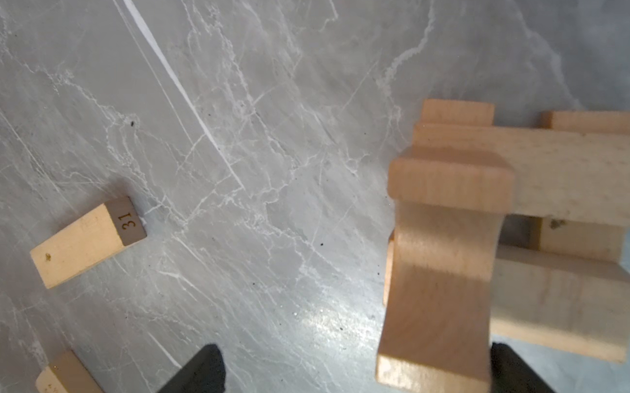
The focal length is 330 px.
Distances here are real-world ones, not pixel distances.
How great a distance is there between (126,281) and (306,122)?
15.0 cm

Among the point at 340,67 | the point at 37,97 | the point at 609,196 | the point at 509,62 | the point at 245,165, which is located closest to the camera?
the point at 609,196

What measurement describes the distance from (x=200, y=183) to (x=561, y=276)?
161 millimetres

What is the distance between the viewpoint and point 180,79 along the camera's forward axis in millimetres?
170

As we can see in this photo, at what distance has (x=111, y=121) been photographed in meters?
0.194

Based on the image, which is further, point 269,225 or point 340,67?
point 269,225

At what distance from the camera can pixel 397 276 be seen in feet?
0.337

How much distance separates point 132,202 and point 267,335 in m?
0.104

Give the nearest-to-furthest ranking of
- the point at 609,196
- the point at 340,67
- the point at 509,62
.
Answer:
the point at 609,196 < the point at 509,62 < the point at 340,67

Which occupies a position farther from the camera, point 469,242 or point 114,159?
point 114,159

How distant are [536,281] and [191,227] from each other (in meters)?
0.162

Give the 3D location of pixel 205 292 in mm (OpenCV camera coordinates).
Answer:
(-58, 48, 192)

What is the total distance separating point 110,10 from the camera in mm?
178

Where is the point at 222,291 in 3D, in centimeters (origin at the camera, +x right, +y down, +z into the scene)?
(-4.8, 4.7, 18.8)

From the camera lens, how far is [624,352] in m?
0.091

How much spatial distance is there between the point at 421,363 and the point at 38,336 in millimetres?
289

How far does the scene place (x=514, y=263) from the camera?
0.099m

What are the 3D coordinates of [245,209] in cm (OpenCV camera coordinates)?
(-3.4, 0.5, 17.1)

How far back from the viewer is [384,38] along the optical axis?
12.6 cm

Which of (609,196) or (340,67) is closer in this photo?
(609,196)

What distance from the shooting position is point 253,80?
153 mm

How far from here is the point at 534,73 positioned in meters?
0.107

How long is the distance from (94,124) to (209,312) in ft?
0.387
